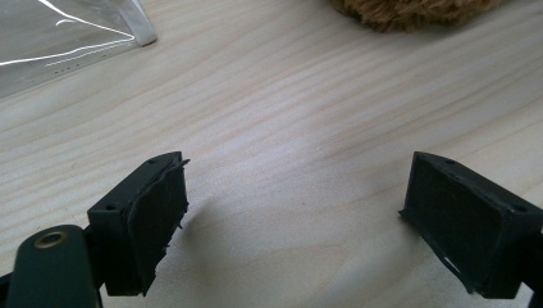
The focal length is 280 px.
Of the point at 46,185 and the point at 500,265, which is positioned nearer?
the point at 500,265

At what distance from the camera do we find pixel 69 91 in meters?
0.143

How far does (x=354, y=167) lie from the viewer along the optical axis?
111 millimetres

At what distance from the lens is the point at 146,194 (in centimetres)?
6.7

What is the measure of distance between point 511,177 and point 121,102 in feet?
0.566

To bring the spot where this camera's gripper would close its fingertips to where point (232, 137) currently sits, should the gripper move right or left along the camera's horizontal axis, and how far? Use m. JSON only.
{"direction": "left", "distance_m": 0.027}

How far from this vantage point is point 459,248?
0.071m

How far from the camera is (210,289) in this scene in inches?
3.66

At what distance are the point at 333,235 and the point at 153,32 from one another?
0.142m

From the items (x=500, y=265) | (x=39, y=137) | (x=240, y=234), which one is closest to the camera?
(x=500, y=265)

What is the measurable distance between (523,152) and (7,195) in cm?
21.2

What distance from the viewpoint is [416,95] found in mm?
127

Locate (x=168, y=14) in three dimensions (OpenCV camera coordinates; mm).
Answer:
(-63, -85, 170)

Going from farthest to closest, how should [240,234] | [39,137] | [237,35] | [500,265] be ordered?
[237,35] > [39,137] > [240,234] > [500,265]

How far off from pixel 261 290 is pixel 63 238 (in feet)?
0.195

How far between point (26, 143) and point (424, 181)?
16.7cm

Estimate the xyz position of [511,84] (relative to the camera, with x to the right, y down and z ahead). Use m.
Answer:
(0.110, -0.032, 0.126)

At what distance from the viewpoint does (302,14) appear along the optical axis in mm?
161

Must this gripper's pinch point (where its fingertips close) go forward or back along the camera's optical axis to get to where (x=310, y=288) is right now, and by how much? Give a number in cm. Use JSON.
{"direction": "back", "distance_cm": 2.2}

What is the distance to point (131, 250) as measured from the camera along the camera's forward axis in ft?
0.200

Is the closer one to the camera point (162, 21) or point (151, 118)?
point (151, 118)

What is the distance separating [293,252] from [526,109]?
117mm

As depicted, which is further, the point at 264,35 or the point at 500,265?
the point at 264,35

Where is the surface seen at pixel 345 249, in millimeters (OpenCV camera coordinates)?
(26, 33, 96)

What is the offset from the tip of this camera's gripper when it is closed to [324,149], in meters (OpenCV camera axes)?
(0.013, -0.009, 0.003)

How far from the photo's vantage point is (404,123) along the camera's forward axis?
120mm

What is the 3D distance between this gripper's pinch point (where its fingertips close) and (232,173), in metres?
0.026
